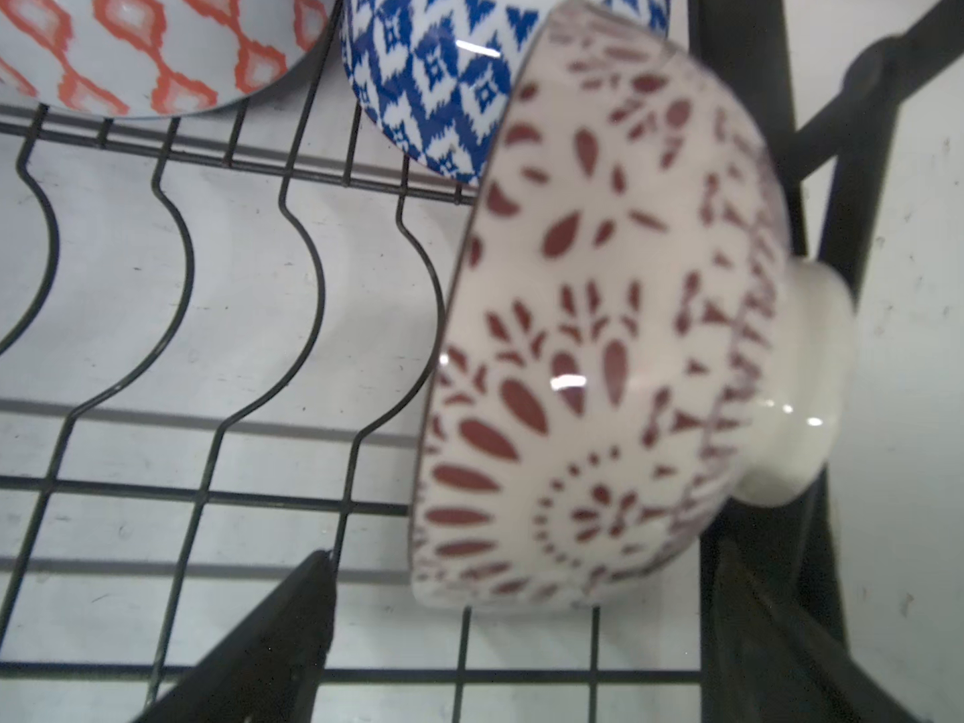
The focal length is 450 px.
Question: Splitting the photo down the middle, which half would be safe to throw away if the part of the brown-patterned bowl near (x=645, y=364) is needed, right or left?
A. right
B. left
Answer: B.

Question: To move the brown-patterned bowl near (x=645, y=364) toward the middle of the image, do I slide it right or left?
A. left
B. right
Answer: A.

